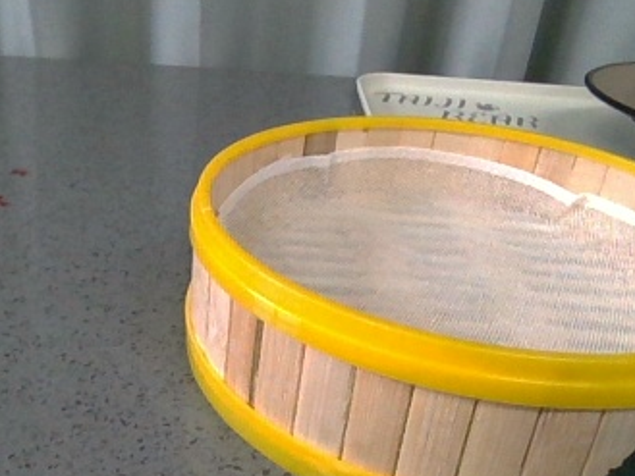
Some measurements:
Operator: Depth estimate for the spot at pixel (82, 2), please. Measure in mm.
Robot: 713 mm
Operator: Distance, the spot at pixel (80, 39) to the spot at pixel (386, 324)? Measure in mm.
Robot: 597 mm
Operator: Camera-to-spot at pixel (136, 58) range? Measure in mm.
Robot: 742 mm
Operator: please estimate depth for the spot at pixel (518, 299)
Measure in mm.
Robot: 327 mm
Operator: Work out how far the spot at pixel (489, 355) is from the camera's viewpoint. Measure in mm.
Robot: 216 mm
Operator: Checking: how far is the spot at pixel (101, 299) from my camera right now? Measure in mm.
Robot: 343 mm
